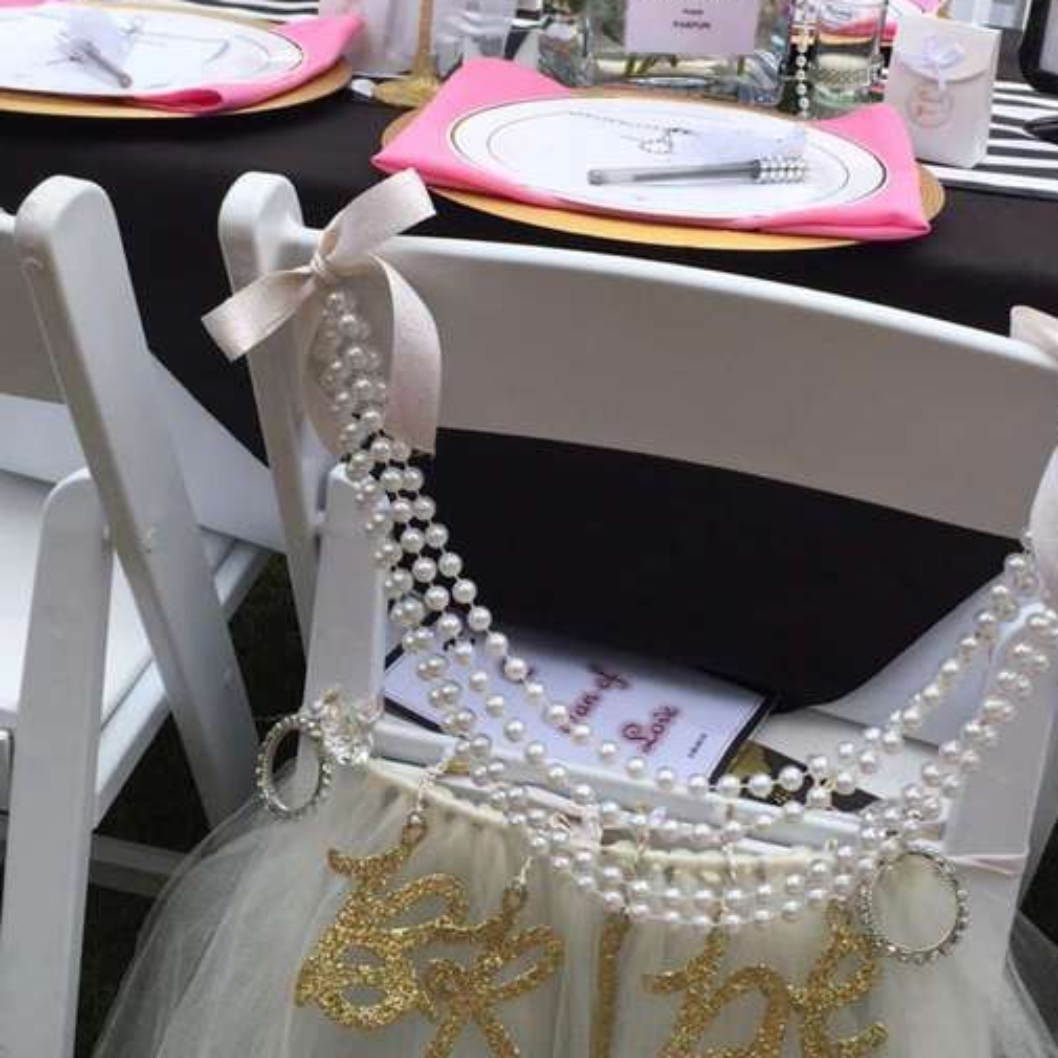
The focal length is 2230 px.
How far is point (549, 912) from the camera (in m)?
1.066
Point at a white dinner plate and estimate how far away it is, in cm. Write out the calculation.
Location: (660, 143)
Opposite edges: (451, 139), (883, 177)
Apparent size = sqrt((883 - 451)^2 + (177 - 139)^2) = 434 px
True size ≈ 27.2 cm
Depth = focal length * true size / apparent size = 2230 * 27.2 / 434 = 139.8 cm
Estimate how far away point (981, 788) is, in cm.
103.0
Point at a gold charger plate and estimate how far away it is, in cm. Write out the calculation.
Location: (654, 231)
Opposite edges: (382, 147), (939, 214)
Apparent size = sqrt((939 - 382)^2 + (214 - 147)^2) = 561 px
True size ≈ 32.2 cm
Depth = focal length * true size / apparent size = 2230 * 32.2 / 561 = 128.0 cm
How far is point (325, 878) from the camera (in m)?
1.089
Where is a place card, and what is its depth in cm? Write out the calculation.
Location: (612, 707)
Opposite edges: (386, 677), (755, 723)
Apparent size = sqrt((755 - 386)^2 + (723 - 677)^2) = 372 px
True size ≈ 21.2 cm
Depth = focal length * true size / apparent size = 2230 * 21.2 / 372 = 127.1 cm
